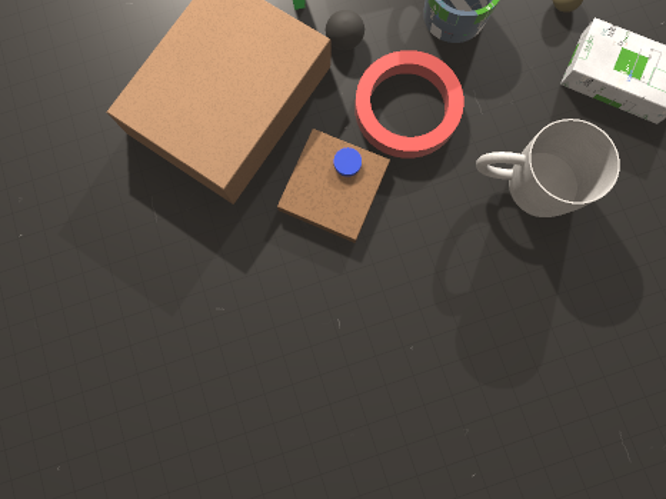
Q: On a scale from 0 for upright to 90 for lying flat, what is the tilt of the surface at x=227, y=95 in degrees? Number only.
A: 90
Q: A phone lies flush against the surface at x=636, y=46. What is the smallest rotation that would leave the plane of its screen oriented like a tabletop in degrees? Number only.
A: 0
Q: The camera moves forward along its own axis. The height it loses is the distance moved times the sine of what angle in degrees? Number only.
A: 82
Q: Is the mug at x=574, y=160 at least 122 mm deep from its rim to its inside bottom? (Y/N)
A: N.
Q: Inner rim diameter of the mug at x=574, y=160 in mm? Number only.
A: 72
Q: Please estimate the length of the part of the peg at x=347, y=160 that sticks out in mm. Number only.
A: 8
